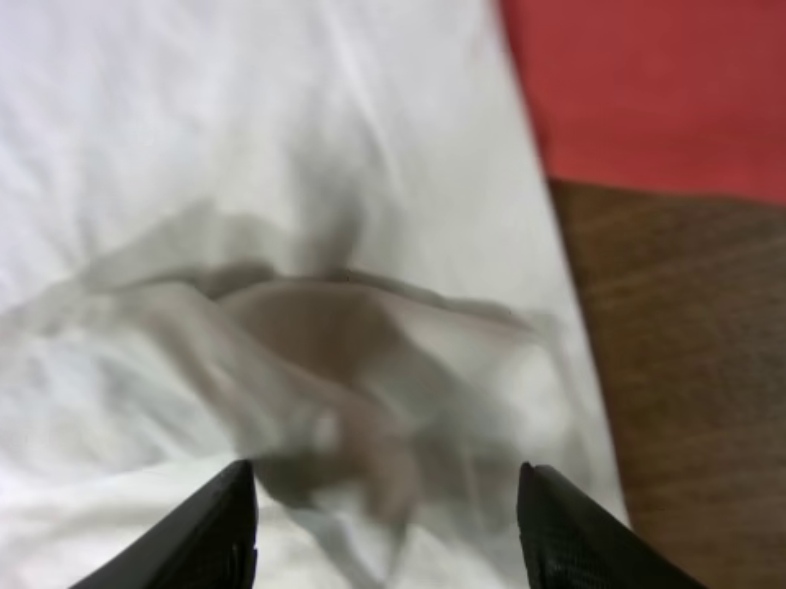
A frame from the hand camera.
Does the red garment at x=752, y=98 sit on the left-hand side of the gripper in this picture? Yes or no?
No.

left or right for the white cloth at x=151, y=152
Left.

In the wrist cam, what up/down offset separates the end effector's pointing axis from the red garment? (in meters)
0.064 meters up.

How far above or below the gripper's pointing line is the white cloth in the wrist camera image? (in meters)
0.050 meters up.

